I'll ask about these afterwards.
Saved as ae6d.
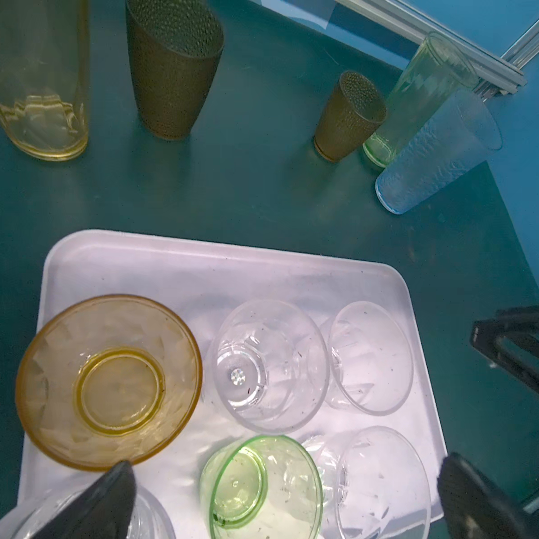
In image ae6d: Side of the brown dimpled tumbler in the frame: left.
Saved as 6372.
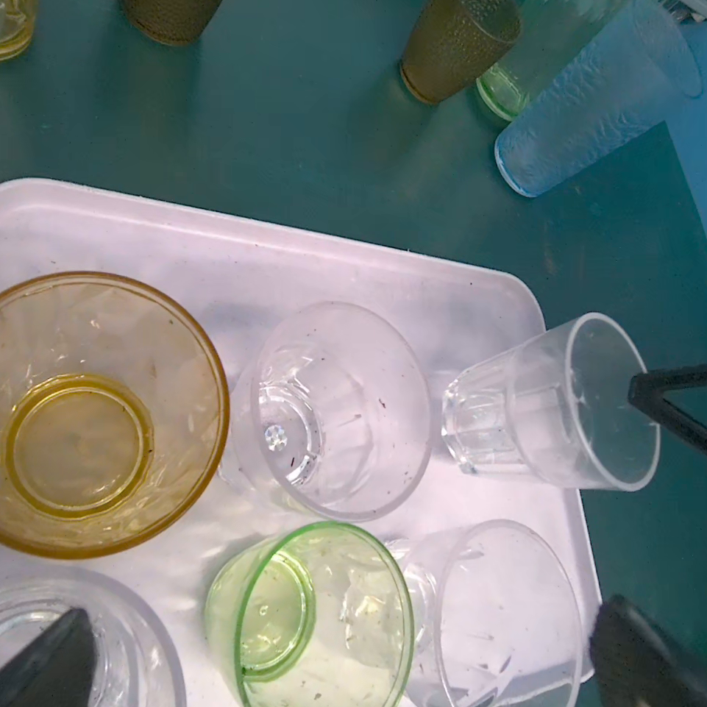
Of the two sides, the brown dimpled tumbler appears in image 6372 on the right.
